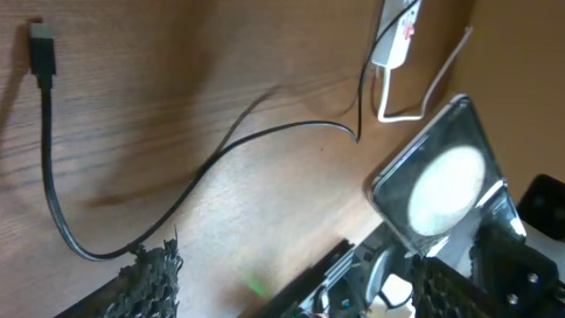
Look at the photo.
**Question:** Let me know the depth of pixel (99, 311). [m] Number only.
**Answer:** 0.066

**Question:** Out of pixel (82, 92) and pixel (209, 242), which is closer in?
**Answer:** pixel (82, 92)

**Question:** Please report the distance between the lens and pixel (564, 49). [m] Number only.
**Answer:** 0.646

